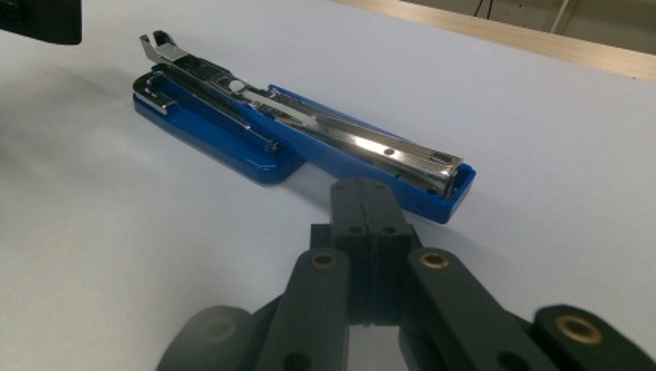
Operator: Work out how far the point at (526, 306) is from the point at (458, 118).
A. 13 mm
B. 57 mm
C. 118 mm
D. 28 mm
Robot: C
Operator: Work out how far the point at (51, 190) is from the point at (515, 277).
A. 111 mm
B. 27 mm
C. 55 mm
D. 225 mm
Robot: D
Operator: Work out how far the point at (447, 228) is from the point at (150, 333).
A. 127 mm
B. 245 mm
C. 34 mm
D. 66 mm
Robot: A
